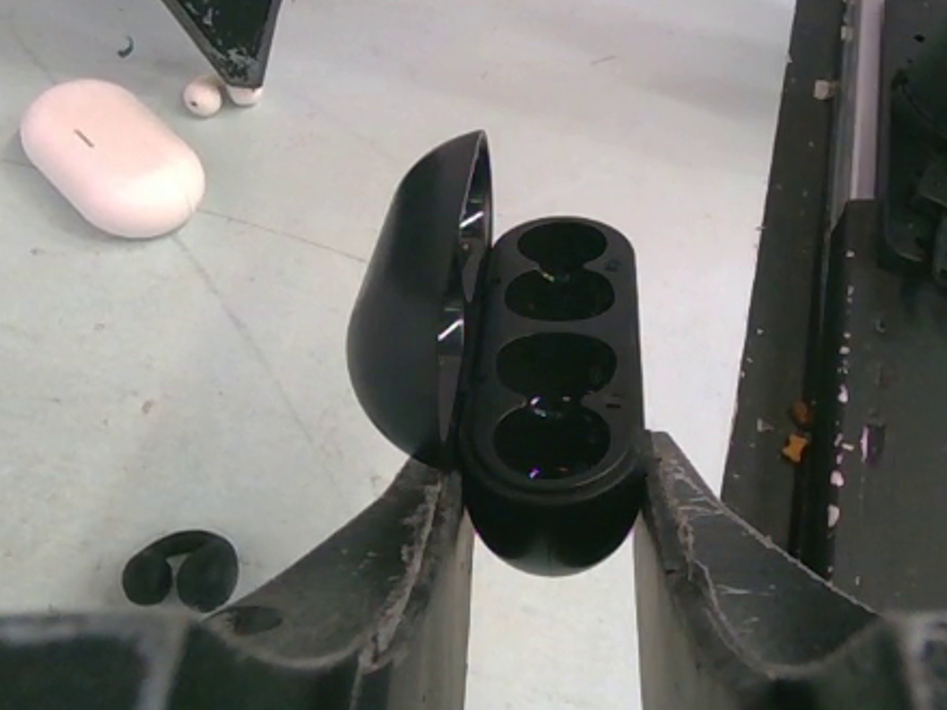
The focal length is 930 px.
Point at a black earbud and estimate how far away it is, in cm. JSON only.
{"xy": [206, 560], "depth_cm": 23.2}
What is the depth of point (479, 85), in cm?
37.6
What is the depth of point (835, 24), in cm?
48.4
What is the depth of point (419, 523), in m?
0.102
